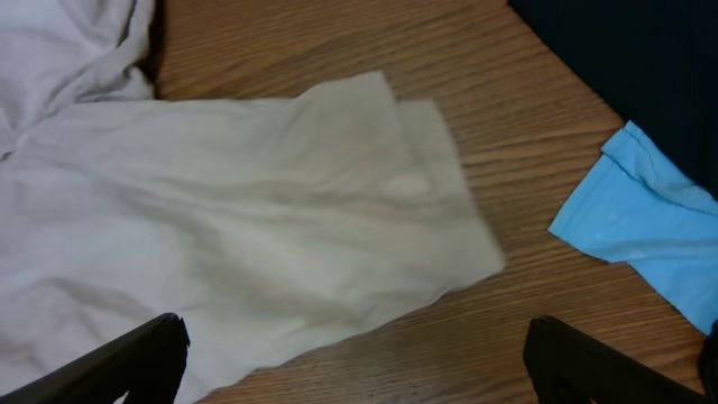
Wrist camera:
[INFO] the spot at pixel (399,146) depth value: 284 mm.
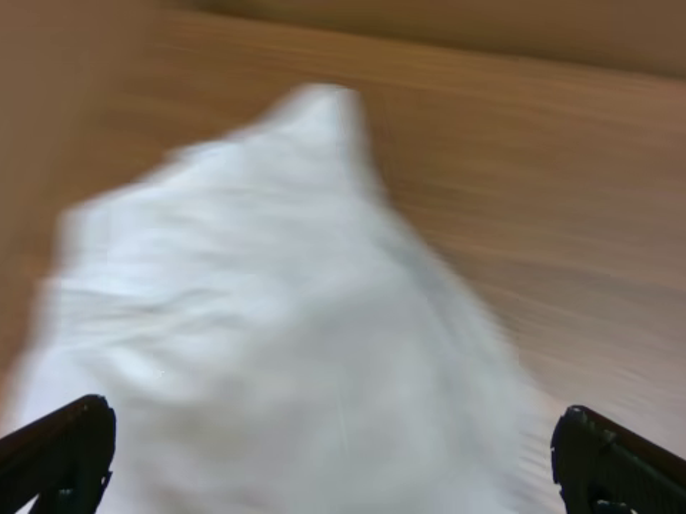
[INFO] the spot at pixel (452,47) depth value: 391 mm.
